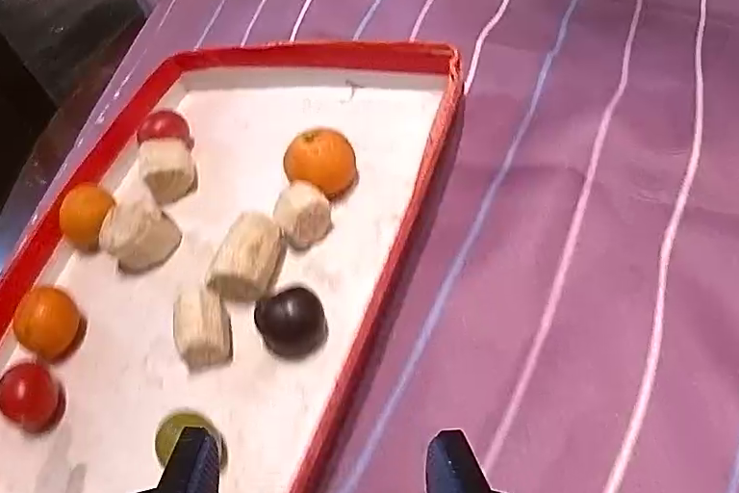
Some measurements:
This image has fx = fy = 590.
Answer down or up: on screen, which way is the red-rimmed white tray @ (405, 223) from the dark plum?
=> up
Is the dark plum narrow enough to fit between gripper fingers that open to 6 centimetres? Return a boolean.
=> true
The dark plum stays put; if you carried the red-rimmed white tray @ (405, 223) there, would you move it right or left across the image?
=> left
